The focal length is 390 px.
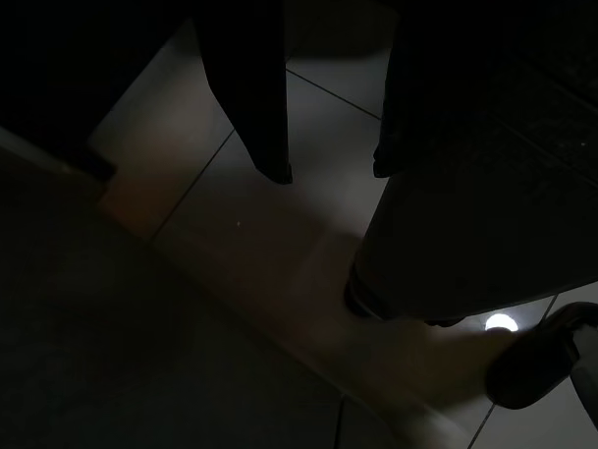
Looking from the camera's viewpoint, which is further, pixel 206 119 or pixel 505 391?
pixel 206 119

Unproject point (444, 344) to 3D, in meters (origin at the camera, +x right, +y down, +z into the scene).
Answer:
(0.208, 0.172, 0.552)

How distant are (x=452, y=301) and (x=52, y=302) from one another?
192 millimetres

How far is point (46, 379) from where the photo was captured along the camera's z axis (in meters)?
0.13

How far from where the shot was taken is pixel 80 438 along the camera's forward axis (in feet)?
0.37

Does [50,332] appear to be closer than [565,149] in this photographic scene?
No

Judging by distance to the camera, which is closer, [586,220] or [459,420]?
[586,220]

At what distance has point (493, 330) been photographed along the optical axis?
1.800 feet

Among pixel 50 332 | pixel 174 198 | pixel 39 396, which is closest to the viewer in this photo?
pixel 39 396

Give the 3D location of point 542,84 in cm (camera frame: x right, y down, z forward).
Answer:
(5.2, -3.0, 8.2)

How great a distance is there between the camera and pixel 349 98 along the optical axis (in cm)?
66.2

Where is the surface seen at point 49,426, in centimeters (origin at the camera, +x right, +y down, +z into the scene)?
(-7.2, 5.9, 11.1)

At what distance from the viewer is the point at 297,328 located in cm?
57.8

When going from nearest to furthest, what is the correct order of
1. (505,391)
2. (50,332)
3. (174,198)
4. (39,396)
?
(39,396)
(50,332)
(505,391)
(174,198)

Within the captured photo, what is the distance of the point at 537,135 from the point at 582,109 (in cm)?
1.1

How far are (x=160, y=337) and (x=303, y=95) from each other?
21.12 inches

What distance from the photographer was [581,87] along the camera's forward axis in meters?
0.07

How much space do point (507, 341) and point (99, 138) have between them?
30.08 inches

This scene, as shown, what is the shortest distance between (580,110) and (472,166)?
0.089 ft

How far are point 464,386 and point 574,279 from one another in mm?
462

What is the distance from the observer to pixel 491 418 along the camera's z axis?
523 mm

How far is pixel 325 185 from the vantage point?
24.70 inches

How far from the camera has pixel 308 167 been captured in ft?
2.10
